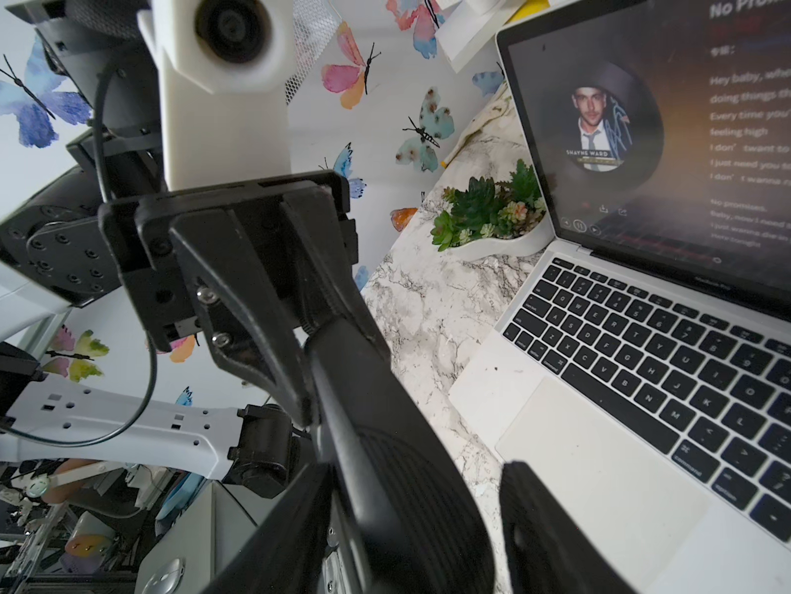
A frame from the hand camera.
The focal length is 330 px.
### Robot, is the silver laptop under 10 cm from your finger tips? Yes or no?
no

